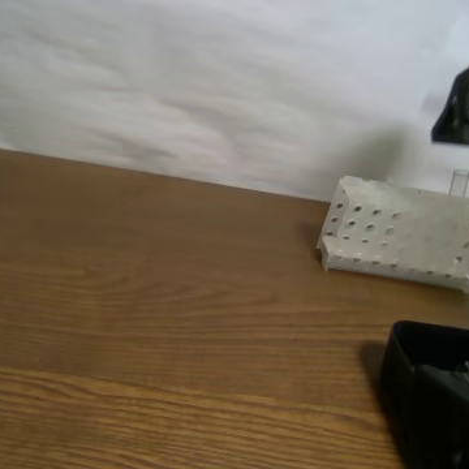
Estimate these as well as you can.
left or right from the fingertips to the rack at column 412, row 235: right
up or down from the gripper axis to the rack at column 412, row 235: down
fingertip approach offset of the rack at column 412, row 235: 362 millimetres
